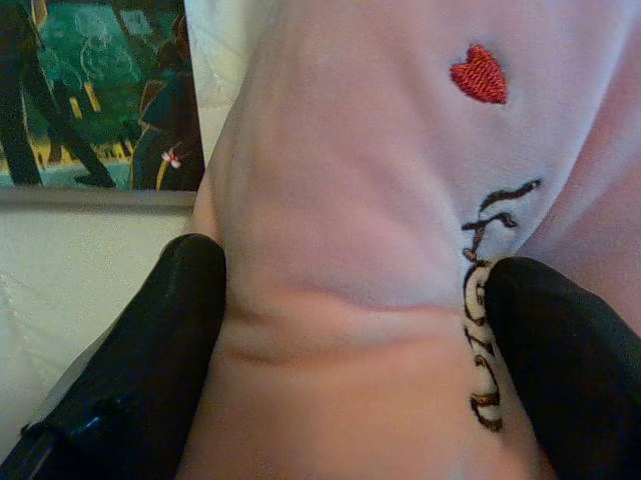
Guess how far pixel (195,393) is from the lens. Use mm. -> about 74 millimeters
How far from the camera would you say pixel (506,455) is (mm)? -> about 73 millimeters
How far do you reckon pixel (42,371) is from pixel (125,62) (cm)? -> about 9.4 centimeters
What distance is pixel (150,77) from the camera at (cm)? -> about 12.6 centimeters
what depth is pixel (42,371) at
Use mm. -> about 114 millimeters
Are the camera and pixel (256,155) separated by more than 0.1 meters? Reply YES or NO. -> NO
